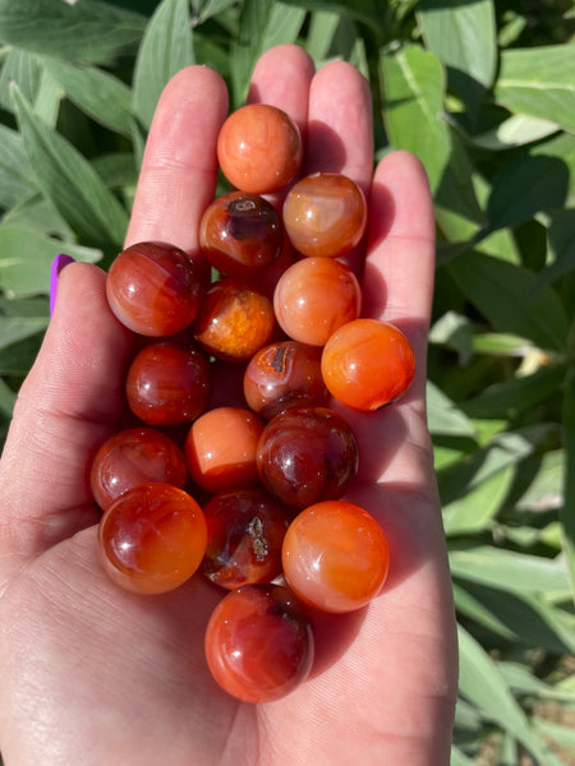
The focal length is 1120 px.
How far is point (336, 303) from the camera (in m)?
0.241
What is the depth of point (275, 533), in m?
0.226
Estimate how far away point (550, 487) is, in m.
0.308
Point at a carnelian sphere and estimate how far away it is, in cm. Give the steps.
Position in the image: (260, 642)
Opposite edges: (258, 701), (260, 584)
Size in the image = sqrt((260 - 258)^2 + (701 - 584)^2) = 117 px
Physical size ≈ 2.2 cm
Depth = focal length * physical size / size in the image = 1120 * 2.2 / 117 = 21.1 cm
